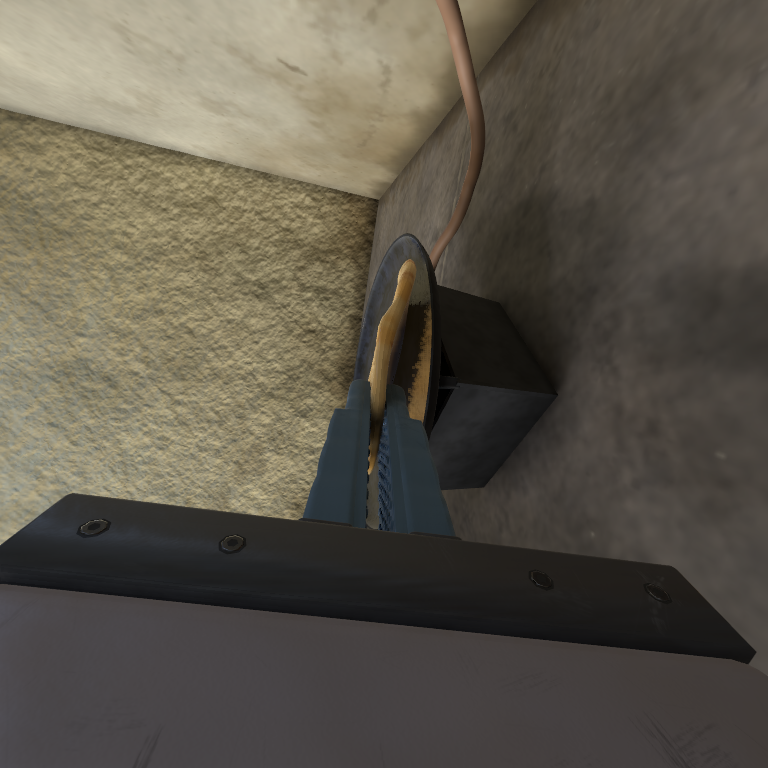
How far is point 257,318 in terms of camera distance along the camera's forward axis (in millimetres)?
1101

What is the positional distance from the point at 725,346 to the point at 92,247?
1.27 meters

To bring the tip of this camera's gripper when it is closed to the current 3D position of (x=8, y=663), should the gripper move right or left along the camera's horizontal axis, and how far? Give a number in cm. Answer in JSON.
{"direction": "left", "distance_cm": 3.9}

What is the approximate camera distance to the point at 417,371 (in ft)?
0.92

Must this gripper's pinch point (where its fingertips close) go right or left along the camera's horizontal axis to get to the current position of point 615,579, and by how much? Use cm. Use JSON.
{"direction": "right", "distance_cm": 5.2}

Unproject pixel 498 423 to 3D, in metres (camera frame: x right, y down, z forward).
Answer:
(0.095, 0.033, 0.304)

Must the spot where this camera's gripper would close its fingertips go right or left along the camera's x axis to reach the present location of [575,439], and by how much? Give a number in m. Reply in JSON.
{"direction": "right", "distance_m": 0.146}

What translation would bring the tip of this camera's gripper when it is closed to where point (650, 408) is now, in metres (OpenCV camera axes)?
(0.163, 0.004, 0.009)

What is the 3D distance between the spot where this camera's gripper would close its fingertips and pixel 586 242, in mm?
211

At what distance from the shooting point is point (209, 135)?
843mm

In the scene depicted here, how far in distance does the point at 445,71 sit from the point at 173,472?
1.20 meters

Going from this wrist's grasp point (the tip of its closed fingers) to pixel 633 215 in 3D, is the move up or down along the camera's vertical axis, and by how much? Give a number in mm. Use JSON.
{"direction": "up", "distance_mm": 121}

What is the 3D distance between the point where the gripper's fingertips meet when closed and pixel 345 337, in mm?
984

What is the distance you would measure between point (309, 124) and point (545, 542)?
81.1 centimetres

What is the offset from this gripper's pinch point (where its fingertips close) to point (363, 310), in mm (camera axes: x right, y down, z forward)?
(-60, -243, 955)

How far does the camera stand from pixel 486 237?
43.3 centimetres

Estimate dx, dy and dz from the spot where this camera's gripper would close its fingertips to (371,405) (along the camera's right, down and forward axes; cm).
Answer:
(-0.1, 0.0, -3.7)

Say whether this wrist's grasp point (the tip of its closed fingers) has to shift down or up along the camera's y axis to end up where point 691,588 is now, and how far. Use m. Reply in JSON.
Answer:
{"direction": "down", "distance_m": 0.032}

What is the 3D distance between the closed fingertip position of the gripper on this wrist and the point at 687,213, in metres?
0.21

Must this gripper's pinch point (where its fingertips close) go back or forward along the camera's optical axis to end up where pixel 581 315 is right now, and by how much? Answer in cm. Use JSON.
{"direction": "forward", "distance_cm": 6.9}
